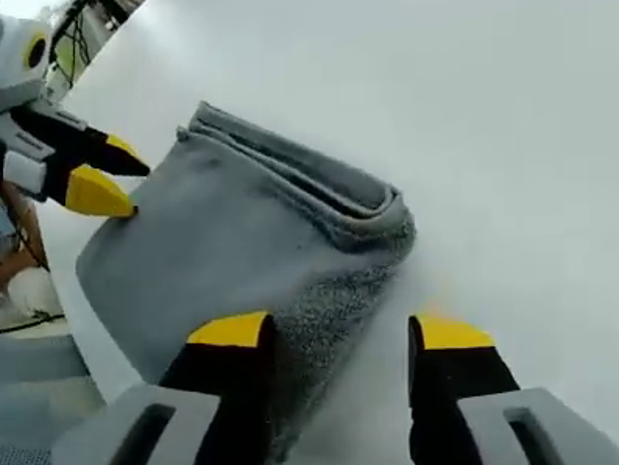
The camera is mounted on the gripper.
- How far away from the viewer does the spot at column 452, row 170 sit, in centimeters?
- Somewhere near 17.3 cm.
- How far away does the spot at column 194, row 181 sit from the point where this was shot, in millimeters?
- It's 186 mm away.
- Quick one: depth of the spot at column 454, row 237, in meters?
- Close to 0.163 m.
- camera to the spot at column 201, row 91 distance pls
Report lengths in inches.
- The depth is 11.4 in.
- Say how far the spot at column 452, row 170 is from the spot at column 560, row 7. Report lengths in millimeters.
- Best guess: 190 mm.
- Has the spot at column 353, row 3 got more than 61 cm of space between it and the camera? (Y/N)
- N
